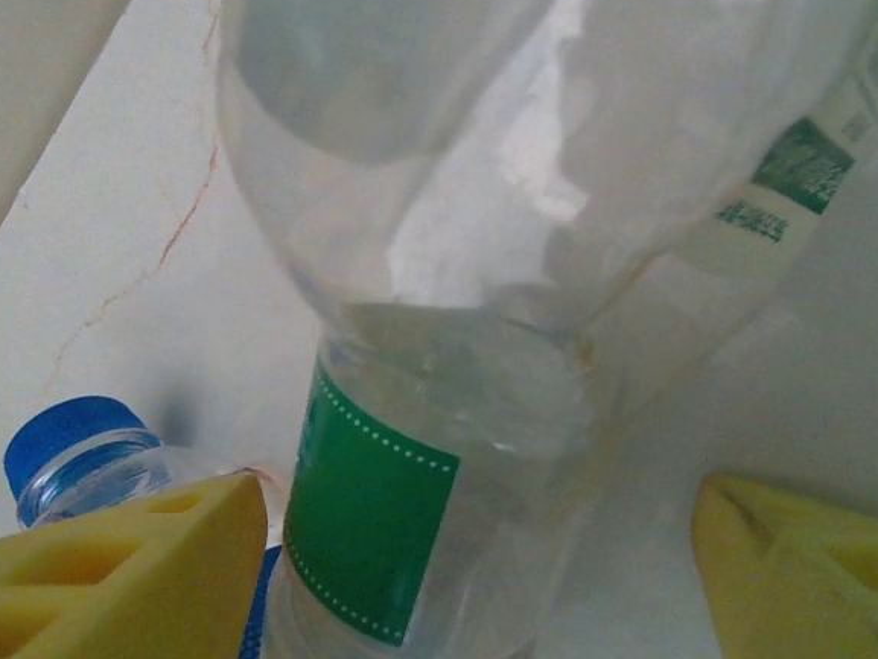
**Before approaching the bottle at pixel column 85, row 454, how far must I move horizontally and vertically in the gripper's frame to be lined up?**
In the gripper's frame, pointing the fingers straight at the bottle at pixel column 85, row 454 calls for a shift of 8.9 centimetres to the left and 2.1 centimetres down.

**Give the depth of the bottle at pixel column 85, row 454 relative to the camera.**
It's 13.4 centimetres away.

